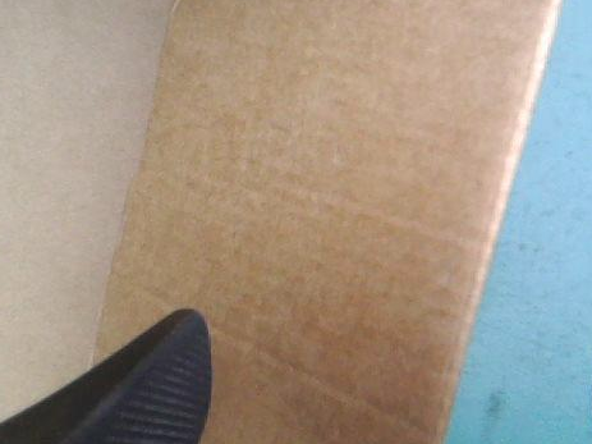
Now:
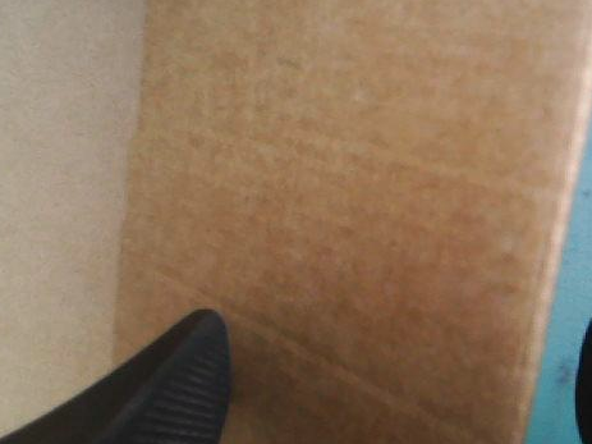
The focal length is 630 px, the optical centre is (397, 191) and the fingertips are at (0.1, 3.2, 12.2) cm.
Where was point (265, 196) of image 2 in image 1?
[250, 233]
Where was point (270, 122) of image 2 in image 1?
[260, 173]
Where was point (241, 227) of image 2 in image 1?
[226, 257]
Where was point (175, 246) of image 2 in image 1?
[164, 271]
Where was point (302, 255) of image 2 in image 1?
[278, 282]
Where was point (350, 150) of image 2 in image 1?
[326, 201]
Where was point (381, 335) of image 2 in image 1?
[340, 347]
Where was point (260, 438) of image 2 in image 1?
[229, 433]
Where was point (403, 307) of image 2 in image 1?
[359, 326]
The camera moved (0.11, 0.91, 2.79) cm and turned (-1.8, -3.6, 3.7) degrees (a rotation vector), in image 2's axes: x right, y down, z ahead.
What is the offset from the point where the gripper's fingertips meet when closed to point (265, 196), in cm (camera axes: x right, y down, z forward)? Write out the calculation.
Same point in image 1: (250, 233)
Lens distortion: small
Corrected for the turn = (250, 233) rotated by (1.8, 3.6, -3.7) degrees = (294, 221)
Disparity in x = 294 − 265 = 29 px
Pixels from centre = 294 − 397 = -103 px
Depth = (focal length × move right − pixels from centre × move ahead) ÷ disparity = (630 × 0.11 − (-103) × 2.79) ÷ 29 = (69.3 − (-287.37)) ÷ 29 = 356.67 ÷ 29 = 12.3 cm
Right of the camera = (x − centre x) × depth ÷ focal length = (265 − 397) × 12.3 ÷ 630 = -2.6 cm
Down from the camera = (y − centre y) × depth ÷ focal length = (196 − 191) × 12.3 ÷ 630 = 0.1 cm
From the fingertips = (right, down, depth) − fingertips = (-2.6, 0.1, 12.3) − (0.1, 3.2, 12.2) = (-2.7, -3.1, 0.1) cm
Between the fingers? no
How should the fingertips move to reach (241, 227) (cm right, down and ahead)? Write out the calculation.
Same point in image 1: (226, 257)
Lens distortion: small
Corrected for the turn = (226, 257) rotated by (1.8, 3.6, -3.7) degrees = (272, 246)
Disparity in x = 272 − 241 = 31 px
Pixels from centre = 272 − 397 = -125 px
Depth = (focal length × move right − pixels from centre × move ahead) ÷ disparity = (630 × 0.11 − (-125) × 2.79) ÷ 31 = (69.3 − (-348.75)) ÷ 31 = 418.05 ÷ 31 = 13.5 cm
Right of the camera = (x − centre x) × depth ÷ focal length = (241 − 397) × 13.5 ÷ 630 = -3.3 cm
Down from the camera = (y − centre y) × depth ÷ focal length = (227 − 191) × 13.5 ÷ 630 = 0.8 cm
From the fingertips = (right, down, depth) − fingertips = (-3.3, 0.8, 13.5) − (0.1, 3.2, 12.2) = (-3.4, -2.4, 1.3) cm
Between the fingers? no
